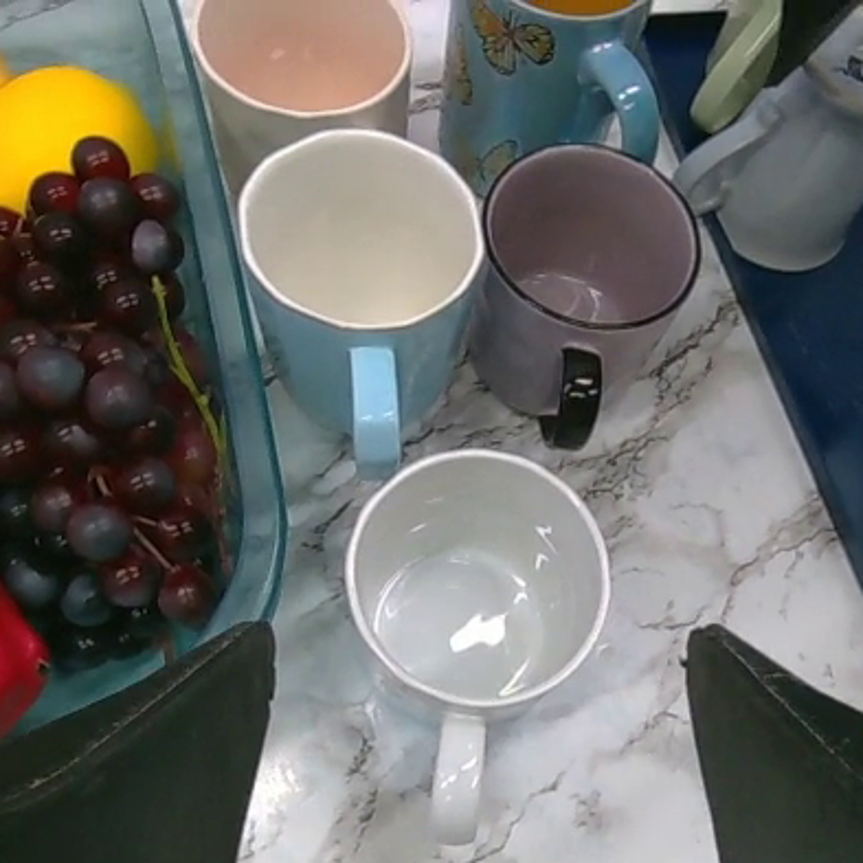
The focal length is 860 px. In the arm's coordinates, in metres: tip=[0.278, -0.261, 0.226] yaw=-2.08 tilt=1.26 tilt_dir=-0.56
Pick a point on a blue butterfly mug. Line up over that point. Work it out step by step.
Blue butterfly mug: at (541, 71)
Spot straight below the gripper: (414, 780)
Error right in the image ~ 0.034 m
Error up in the image ~ 0.275 m
Image right, in the arm's axes = (cos(yaw), sin(yaw)) = (cos(-2.08), sin(-2.08)) = (-0.487, -0.873)
Image up, in the arm's axes = (-sin(yaw), cos(yaw)) = (0.873, -0.487)
Move = error right * image right + error up * image up = 0.034 * (-0.487, -0.873) + 0.275 * (0.873, -0.487) = (0.224, -0.164) m
Target = tip + move = (0.278, -0.261) + (0.224, -0.164) = (0.502, -0.425) m
Length of the move = sqrt(0.224**2 + (-0.164)**2) = 0.278 m
Lined up before the move (within 0.02 m)? 0.278 >= 0.02, so no
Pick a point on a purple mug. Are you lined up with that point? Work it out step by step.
Purple mug: at (589, 231)
Spot straight below the gripper: (414, 780)
Error right in the image ~ 0.065 m
Error up in the image ~ 0.233 m
Image right, in the arm's axes = (cos(yaw), sin(yaw)) = (cos(-2.08), sin(-2.08)) = (-0.487, -0.873)
Image up, in the arm's axes = (-sin(yaw), cos(yaw)) = (0.873, -0.487)
Move = error right * image right + error up * image up = 0.065 * (-0.487, -0.873) + 0.233 * (0.873, -0.487) = (0.172, -0.170) m
Target = tip + move = (0.278, -0.261) + (0.172, -0.170) = (0.450, -0.431) m
Length of the move = sqrt(0.172**2 + (-0.170)**2) = 0.242 m
Lined up (within 0.02 m)? 0.242 >= 0.02, so no
